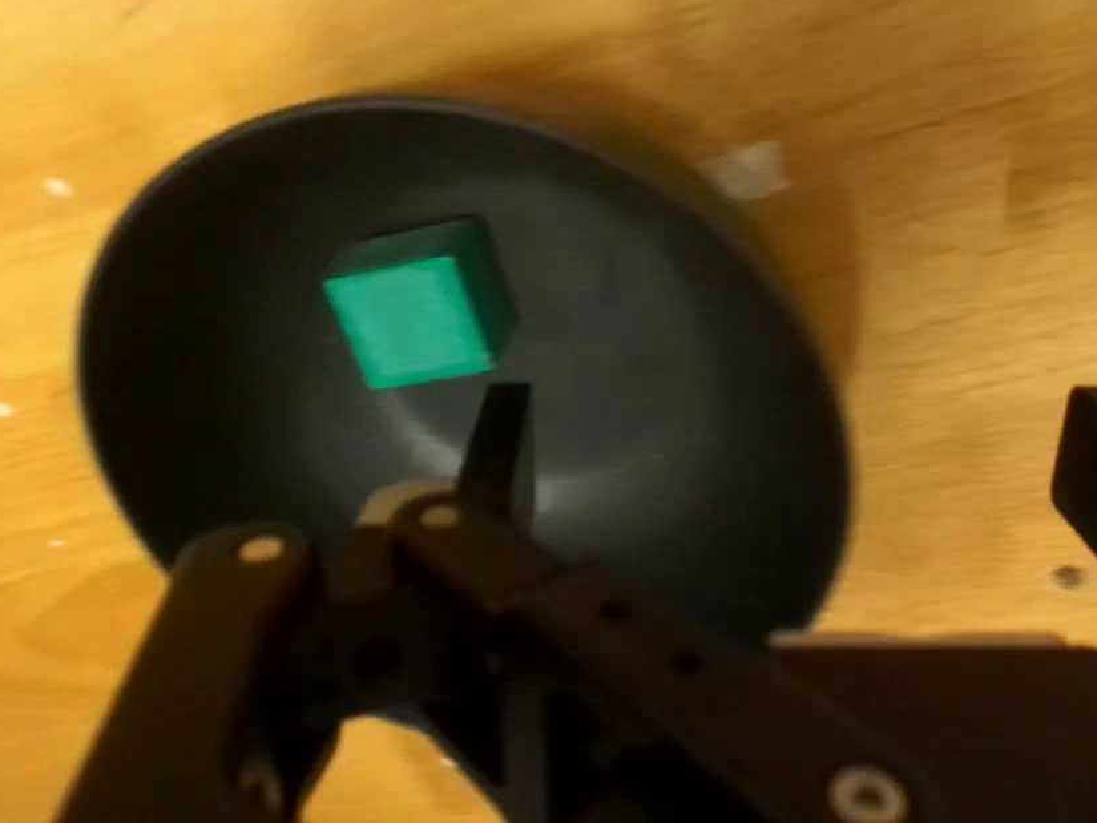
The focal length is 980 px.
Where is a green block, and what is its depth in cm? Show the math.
Location: (416, 295)
Edges: (341, 323), (502, 289)
Apparent size = √((502 - 341)² + (323 - 289)²) = 165 px
True size ≈ 4.0 cm
Distance = focal length × true size / apparent size = 980 × 4.0 / 165 = 23.8 cm
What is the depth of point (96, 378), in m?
0.219
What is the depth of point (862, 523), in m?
0.275
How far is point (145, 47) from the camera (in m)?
0.241
